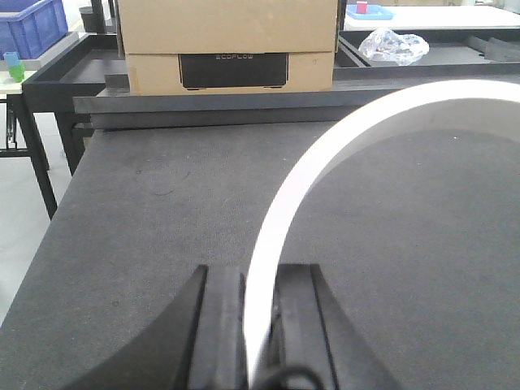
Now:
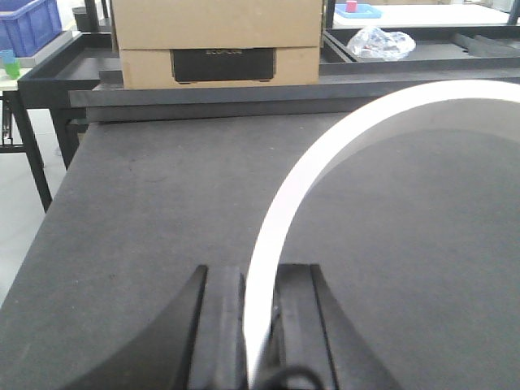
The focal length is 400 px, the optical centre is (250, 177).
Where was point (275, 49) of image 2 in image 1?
[287, 55]
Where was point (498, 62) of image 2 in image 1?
[517, 67]
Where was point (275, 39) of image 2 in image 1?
[288, 43]
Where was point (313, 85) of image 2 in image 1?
[326, 92]
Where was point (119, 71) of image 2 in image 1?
[126, 76]
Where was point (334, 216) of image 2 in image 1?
[352, 235]
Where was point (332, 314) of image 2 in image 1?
on the gripper
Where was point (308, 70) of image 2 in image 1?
[322, 76]
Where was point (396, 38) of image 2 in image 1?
[410, 41]
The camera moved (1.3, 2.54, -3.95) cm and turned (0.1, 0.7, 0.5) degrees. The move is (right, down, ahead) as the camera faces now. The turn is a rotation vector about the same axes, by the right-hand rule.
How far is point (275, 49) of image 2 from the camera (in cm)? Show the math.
In image 1: (287, 55)
Lens distortion: small
Corrected for the turn = (287, 55) rotated by (-0.1, -0.7, -0.5) degrees = (281, 56)
Parallax in y = 56 − 49 = 7 px, too small to triangulate
Estimated depth ≈ 101.8 cm
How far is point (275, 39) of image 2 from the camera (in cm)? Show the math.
In image 1: (288, 43)
Lens distortion: small
Corrected for the turn = (288, 43) rotated by (-0.1, -0.7, -0.5) degrees = (282, 44)
Parallax in x = 282 − 275 = 7 px, too small to triangulate
Estimated depth ≈ 100.2 cm
